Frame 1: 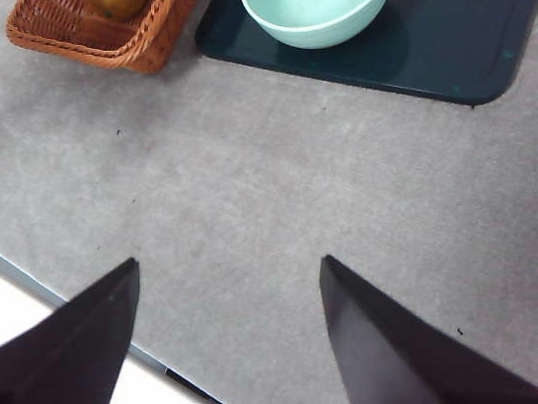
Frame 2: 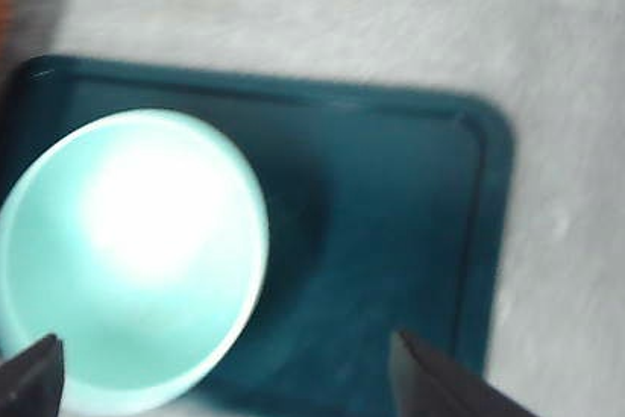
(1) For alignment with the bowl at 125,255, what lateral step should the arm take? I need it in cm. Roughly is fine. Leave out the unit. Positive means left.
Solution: 5
